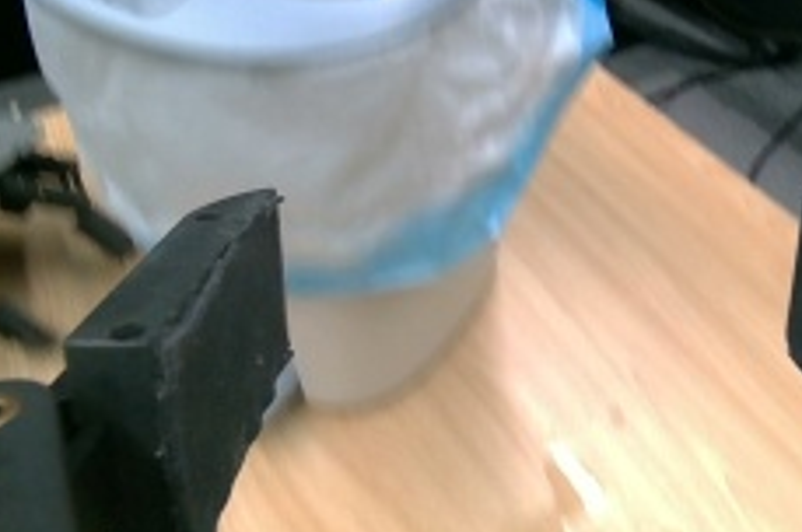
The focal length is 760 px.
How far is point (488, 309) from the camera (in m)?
0.470
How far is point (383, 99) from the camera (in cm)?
26.1
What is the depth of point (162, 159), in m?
0.277
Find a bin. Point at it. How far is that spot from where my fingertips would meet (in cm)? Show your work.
Where the fingertips would meet: at (530, 236), depth ≈ 11.2 cm
Bin: at (309, 36), depth ≈ 24.2 cm
Forward = object depth - fingertip depth = 24.2 - 11.2 = 13.0 cm
Right of the fingertips ≈ -6.0 cm
Down from the fingertips ≈ -5.4 cm
Distance = √(forward² + right² + down²) = √(13.0² + (-6.0)² + (-5.4)²) = 15.3 cm
